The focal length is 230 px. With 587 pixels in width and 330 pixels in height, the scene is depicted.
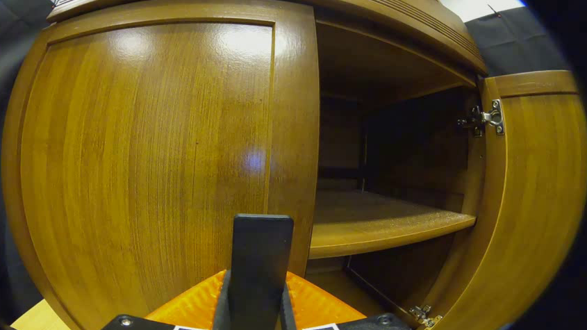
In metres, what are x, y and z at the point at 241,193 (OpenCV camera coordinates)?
(-0.034, 0.021, 0.142)

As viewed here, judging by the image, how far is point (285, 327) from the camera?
72 mm

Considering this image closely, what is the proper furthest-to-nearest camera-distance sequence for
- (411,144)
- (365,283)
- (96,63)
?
(365,283), (411,144), (96,63)

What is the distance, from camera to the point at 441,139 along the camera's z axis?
31.2 cm

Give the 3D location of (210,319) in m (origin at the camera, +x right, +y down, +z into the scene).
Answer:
(-0.033, 0.080, 0.072)

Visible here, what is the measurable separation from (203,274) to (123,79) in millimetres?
172

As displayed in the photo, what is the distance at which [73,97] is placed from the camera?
0.095 meters

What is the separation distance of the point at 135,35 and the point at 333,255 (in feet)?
0.815

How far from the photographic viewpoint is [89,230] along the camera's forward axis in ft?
0.347

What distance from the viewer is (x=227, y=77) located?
0.133m

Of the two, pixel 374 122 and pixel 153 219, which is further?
pixel 374 122

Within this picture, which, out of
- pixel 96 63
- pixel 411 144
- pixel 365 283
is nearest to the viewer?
pixel 96 63

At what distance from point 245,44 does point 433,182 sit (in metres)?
0.359

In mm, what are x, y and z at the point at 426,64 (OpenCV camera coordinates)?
(175, -138, 217)

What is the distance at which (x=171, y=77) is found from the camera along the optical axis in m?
0.121

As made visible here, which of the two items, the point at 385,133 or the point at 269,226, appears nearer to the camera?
the point at 269,226

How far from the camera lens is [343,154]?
0.514 m

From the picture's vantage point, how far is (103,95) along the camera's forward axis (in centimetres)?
10.5

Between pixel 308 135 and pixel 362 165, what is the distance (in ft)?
1.351

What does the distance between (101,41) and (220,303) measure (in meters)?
0.222

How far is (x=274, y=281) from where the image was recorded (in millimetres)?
107

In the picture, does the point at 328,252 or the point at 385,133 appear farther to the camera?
the point at 385,133

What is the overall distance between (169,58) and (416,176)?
41.6 centimetres
